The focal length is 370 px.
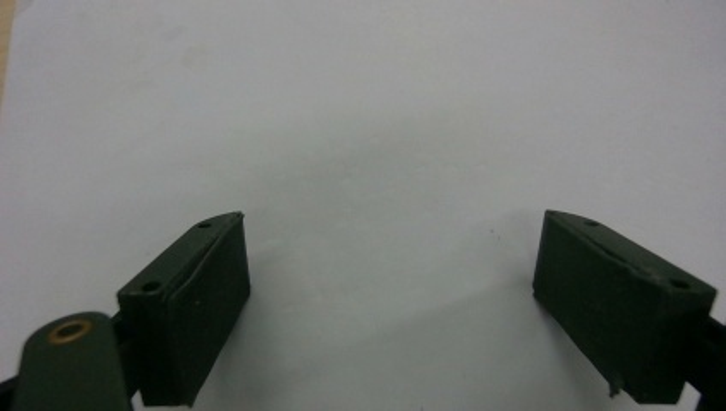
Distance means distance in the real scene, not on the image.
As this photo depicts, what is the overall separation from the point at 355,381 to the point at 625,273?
0.246ft

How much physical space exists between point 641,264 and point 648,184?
0.10 m

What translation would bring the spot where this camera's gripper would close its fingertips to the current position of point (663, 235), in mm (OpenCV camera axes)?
(96, 3, 16)

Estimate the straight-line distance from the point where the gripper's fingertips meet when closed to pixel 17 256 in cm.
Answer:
12.4

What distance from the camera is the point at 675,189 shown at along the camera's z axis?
0.452 ft

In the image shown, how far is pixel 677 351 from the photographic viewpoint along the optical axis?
59 mm

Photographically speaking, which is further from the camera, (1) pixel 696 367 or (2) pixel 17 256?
(2) pixel 17 256

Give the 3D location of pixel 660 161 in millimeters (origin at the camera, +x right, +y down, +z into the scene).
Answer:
(116, -17, 144)

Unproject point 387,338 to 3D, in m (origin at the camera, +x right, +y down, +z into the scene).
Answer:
(0.007, 0.040, 0.113)

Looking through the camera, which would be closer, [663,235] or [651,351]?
[651,351]

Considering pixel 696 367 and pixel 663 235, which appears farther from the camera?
pixel 663 235

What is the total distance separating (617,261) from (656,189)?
0.318 ft

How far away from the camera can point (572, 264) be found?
0.255 ft

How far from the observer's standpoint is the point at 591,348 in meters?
0.07

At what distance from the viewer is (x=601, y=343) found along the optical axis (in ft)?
0.23

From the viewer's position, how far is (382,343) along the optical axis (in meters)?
0.11

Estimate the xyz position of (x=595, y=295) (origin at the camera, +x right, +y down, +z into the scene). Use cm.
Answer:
(4.4, 1.7, 7.1)

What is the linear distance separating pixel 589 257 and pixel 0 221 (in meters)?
0.18

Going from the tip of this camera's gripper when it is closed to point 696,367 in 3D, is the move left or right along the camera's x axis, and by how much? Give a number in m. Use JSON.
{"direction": "right", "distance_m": 0.043}

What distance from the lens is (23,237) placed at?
0.12 m

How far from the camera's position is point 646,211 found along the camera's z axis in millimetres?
134

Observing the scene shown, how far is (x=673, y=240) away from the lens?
12.8 cm

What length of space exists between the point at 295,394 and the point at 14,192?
0.13 m
